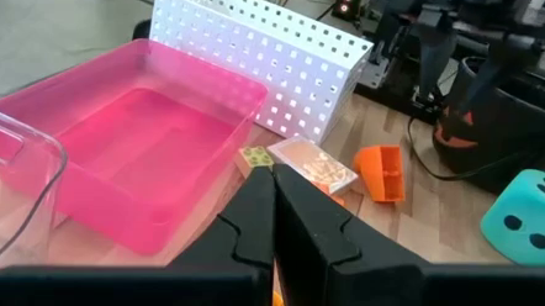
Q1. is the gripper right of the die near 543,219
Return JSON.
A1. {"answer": false}

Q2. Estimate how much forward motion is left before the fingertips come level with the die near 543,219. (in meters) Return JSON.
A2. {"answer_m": 0.243}

